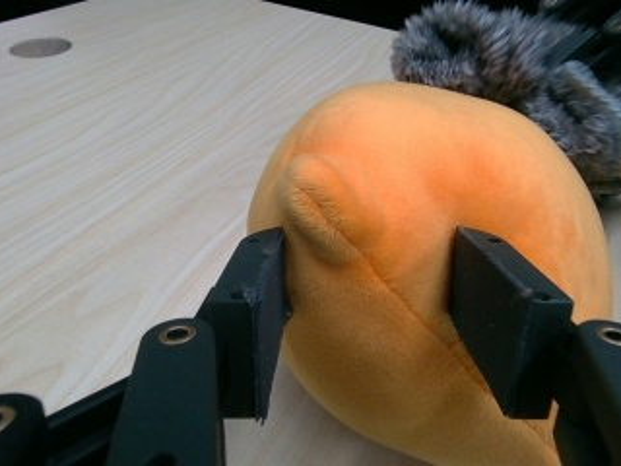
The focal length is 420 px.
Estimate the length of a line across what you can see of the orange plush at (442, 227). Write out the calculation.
True span: about 9.0 cm
Opposite edges: (370, 438), (485, 102)
Apparent span = sqrt((485 - 370)^2 + (438 - 102)^2) = 355 px
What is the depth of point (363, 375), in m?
0.09
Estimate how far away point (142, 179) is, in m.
0.25
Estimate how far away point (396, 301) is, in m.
0.09
